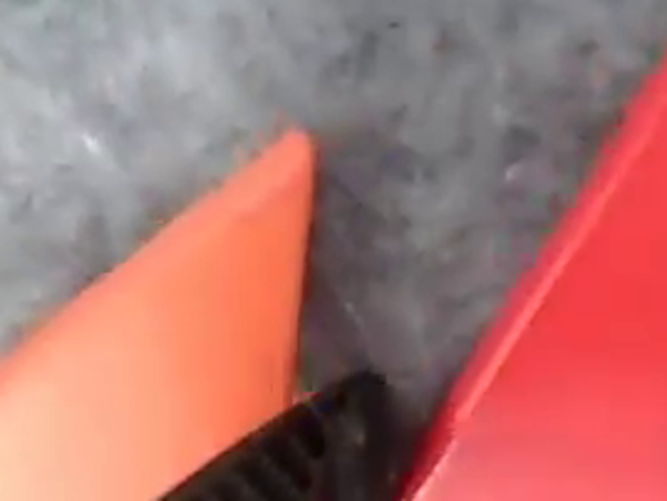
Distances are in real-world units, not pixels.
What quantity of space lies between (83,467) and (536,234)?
0.049 m

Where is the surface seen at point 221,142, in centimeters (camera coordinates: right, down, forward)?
(-1.1, -1.1, 11.1)

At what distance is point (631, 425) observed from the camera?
0.106m

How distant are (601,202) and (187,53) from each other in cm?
4.2

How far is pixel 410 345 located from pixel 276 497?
22 millimetres

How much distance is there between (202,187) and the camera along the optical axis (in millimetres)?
114

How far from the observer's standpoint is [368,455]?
112 millimetres

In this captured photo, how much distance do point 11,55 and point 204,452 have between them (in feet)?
0.141

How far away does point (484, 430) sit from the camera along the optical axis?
108 mm

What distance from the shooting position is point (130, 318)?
107 mm

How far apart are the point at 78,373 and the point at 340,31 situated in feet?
0.132

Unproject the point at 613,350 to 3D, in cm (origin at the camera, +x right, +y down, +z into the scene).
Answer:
(2.6, 0.9, 10.3)

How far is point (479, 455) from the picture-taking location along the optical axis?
0.109 m

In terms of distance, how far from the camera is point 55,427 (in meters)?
0.110

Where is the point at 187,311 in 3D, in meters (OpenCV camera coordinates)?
(-0.013, 0.006, 0.106)

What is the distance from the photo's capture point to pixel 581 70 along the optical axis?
0.335ft

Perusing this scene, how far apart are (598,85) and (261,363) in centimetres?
4.1

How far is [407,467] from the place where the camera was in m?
0.119
